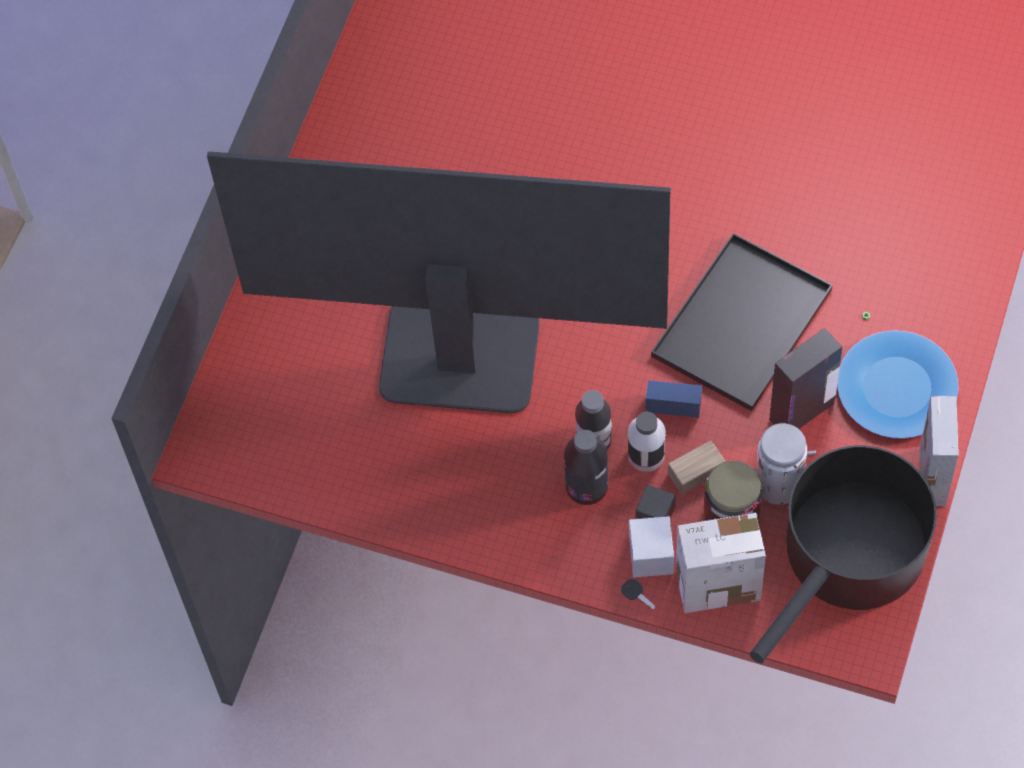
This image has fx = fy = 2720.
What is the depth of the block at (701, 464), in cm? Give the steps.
Actual size ≈ 7.8 cm
Opposite edges: (672, 480), (720, 454)
Apparent size = √((720 − 672)² + (480 − 454)²) = 55 px
Distance from the camera = focal length × actual size / apparent size = 2720 × 7.8 / 55 = 385.7 cm
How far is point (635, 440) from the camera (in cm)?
379.0
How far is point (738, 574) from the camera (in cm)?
366.5
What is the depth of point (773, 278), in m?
3.987
